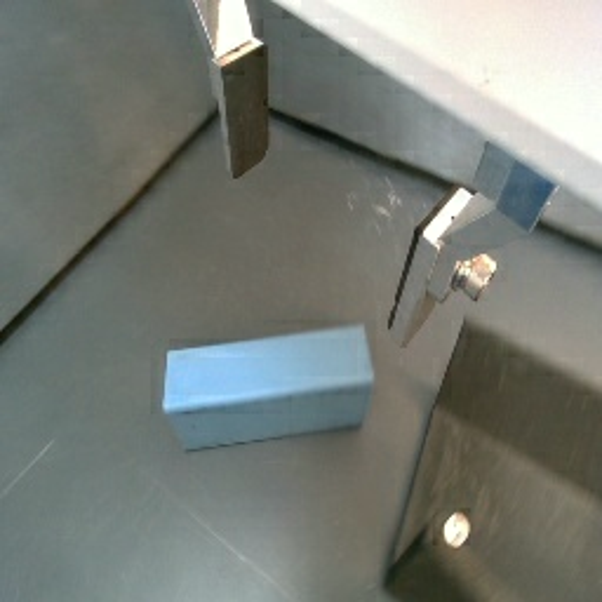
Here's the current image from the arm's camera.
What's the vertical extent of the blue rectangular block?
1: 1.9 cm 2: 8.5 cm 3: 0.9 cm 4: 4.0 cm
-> 4: 4.0 cm
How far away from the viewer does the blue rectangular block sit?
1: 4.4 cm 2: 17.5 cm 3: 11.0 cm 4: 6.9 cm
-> 2: 17.5 cm
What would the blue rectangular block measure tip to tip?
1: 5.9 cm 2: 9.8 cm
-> 2: 9.8 cm
